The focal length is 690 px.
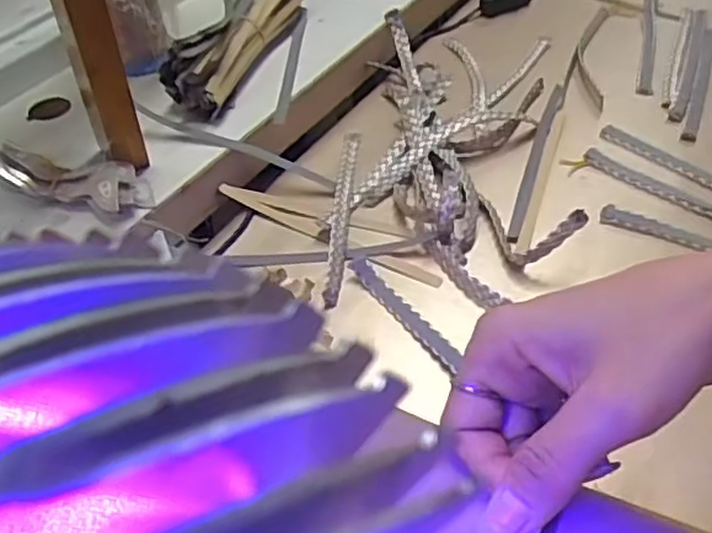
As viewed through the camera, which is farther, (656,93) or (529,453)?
(656,93)

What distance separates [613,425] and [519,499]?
0.04 metres

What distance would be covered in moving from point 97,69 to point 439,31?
37.7 cm

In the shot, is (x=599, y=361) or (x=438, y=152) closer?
(x=599, y=361)

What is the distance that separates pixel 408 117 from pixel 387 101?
6.9cm

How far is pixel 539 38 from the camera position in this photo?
679 mm

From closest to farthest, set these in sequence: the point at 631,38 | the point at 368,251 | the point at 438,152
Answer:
the point at 368,251 < the point at 438,152 < the point at 631,38

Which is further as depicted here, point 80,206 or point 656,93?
point 656,93

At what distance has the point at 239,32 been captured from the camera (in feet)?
1.95

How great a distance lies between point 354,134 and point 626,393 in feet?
1.37

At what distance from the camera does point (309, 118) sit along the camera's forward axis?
0.60 metres

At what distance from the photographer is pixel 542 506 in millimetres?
208

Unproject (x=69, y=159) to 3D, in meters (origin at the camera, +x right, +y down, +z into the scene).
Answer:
(-0.224, -0.084, 0.548)

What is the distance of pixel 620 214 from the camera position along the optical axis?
49.5 centimetres

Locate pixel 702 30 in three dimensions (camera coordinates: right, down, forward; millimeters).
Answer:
(338, -230, 676)

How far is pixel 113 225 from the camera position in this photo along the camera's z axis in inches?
18.97

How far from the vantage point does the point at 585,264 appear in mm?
466

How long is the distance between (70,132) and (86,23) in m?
0.14

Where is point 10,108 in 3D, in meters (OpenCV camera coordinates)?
(-0.289, -0.132, 0.590)

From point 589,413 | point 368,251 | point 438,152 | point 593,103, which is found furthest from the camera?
point 593,103

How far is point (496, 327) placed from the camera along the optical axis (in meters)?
0.24

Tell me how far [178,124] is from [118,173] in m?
0.08

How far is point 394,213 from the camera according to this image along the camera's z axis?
51.5cm
